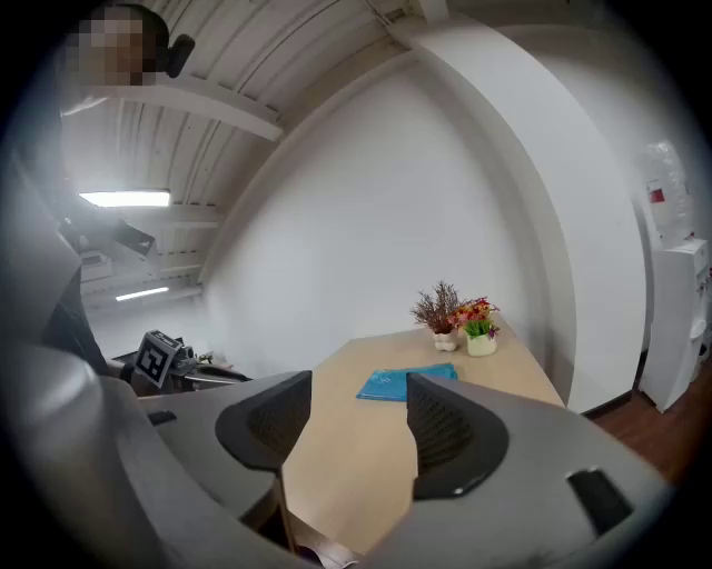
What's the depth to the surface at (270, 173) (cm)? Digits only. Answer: 146.6
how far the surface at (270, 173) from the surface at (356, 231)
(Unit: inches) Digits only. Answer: 50.4
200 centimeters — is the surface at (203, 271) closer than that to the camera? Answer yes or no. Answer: No.
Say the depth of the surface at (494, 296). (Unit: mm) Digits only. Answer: 783
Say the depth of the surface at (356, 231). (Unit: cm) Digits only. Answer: 112.8
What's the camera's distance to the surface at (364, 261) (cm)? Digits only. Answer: 113.6
